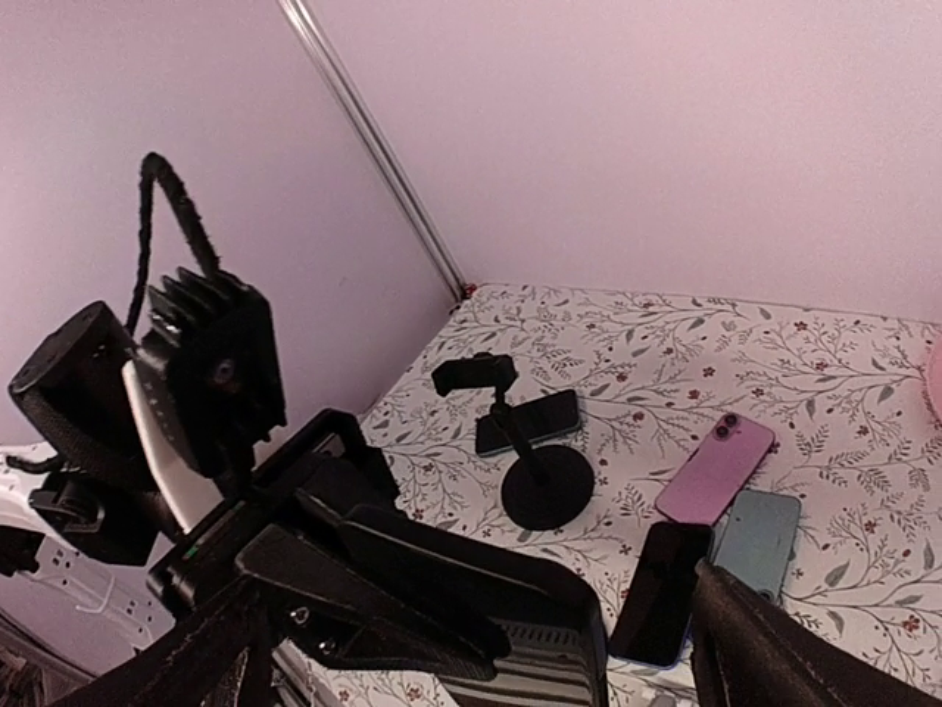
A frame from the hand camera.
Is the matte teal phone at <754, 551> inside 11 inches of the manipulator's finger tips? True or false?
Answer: False.
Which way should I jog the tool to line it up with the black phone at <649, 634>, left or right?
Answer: right
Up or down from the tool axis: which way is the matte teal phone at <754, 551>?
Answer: down
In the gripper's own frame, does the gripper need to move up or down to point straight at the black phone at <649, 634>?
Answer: down
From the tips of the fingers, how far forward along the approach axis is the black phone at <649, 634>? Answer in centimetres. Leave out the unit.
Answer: 17.4
